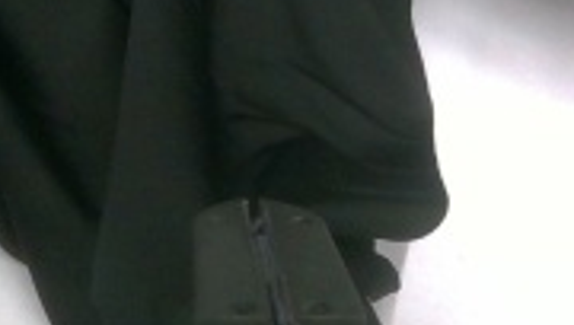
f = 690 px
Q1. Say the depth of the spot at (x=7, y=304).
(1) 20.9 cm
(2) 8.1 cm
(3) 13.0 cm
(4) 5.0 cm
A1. 3

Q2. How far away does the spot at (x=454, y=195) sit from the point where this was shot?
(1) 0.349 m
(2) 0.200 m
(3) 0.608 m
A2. 2

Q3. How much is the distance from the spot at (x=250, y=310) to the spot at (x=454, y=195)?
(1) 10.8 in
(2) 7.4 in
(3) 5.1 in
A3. 3

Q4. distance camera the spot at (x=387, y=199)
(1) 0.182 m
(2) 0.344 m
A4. 1

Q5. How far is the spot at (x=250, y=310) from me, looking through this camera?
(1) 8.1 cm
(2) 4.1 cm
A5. 1

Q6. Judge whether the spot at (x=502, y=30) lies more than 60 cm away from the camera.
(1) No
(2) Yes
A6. 1

